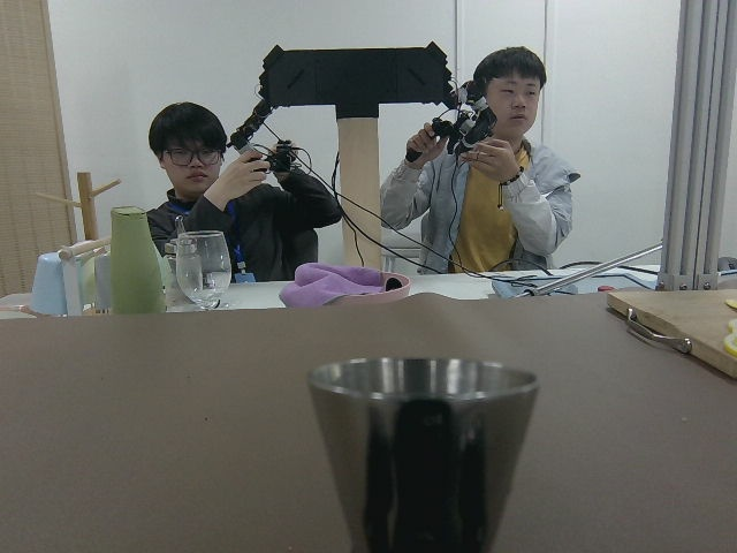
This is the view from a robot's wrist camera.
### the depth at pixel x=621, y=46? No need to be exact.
99 inches

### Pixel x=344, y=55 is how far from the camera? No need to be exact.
48 inches

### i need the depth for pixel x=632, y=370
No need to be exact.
18 inches

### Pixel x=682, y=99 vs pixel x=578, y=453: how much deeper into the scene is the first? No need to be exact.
12 inches

